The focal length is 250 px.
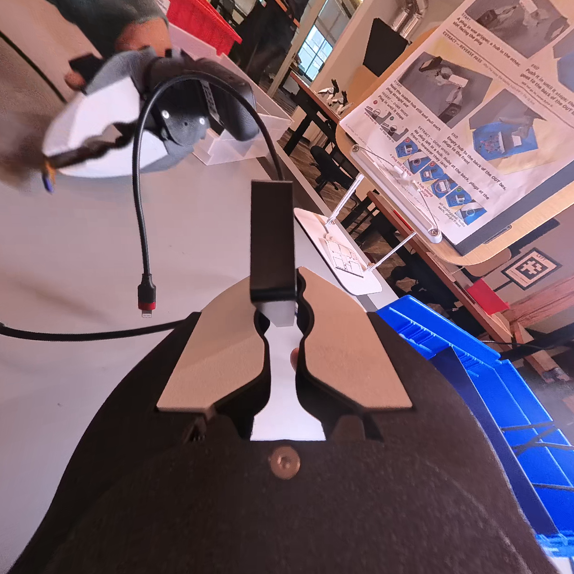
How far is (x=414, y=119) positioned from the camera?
0.403 meters

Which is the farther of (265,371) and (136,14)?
(136,14)

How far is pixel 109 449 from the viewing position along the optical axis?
0.179ft

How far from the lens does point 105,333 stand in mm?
169

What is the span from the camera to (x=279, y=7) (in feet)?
8.394

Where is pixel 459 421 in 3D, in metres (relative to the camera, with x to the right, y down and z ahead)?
(0.041, 0.032, 0.061)

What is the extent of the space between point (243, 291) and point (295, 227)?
389 millimetres

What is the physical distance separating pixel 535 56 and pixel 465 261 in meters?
0.290

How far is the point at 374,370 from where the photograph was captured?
7.3cm

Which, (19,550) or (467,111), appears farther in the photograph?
(467,111)

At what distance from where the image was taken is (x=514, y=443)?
1.196 feet

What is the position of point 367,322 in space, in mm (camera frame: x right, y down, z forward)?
(29, 13, 91)

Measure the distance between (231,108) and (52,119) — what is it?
0.687 feet

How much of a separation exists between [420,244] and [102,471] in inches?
68.87

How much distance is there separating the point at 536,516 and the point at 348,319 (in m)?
0.328

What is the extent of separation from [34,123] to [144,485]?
358 mm

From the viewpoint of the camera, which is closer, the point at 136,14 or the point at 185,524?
the point at 185,524

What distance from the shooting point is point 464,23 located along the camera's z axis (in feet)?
1.244

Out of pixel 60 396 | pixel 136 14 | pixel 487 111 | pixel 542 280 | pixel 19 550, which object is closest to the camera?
pixel 19 550

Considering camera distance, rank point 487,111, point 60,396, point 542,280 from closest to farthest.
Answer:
point 60,396, point 487,111, point 542,280

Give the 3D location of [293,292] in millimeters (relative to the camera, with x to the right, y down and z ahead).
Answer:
(2, 1, 64)

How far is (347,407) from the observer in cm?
6.4

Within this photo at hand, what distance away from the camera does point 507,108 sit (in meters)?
0.360
